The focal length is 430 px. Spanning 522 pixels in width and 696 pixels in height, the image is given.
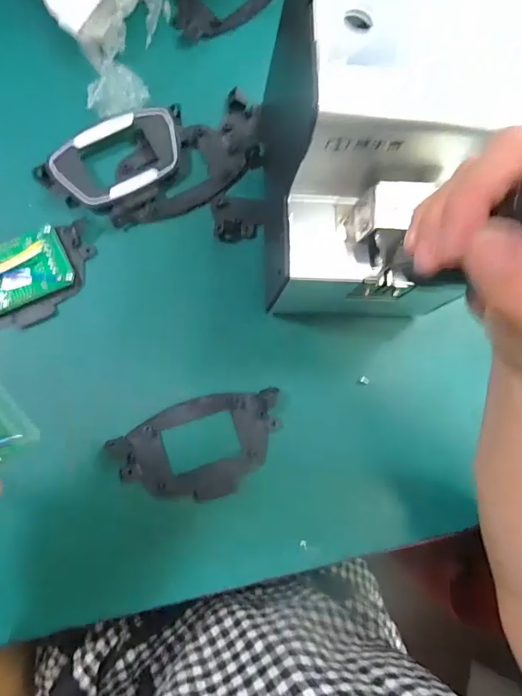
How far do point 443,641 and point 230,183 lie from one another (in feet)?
2.488

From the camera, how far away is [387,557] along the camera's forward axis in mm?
762

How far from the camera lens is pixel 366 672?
0.896 feet

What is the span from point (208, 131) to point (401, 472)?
305mm

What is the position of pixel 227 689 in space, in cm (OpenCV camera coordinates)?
(-2.3, 21.7, 26.4)

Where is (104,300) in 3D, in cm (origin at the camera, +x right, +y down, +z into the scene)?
(-12.0, -3.5, 31.6)

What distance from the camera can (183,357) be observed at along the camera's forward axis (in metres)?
0.324

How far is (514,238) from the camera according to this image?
0.141 m

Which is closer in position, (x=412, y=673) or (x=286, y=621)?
(x=412, y=673)

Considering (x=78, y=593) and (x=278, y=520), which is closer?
(x=78, y=593)

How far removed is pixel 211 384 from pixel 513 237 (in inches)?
8.96

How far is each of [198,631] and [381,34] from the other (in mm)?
403

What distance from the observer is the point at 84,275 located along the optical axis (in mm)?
314

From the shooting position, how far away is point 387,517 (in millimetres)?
316

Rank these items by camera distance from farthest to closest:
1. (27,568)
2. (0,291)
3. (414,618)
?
(414,618), (0,291), (27,568)

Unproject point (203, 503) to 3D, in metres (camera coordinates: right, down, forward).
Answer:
(-0.043, 0.113, 0.303)

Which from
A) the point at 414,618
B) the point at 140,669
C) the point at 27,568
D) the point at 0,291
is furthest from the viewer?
the point at 414,618

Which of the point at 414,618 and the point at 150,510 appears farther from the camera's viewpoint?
the point at 414,618

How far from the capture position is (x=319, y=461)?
1.087 feet

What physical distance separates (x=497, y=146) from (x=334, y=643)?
0.324 metres

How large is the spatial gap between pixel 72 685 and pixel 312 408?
1.058 ft

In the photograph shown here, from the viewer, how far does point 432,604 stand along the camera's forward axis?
28.15 inches

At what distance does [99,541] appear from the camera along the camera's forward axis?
28.0cm
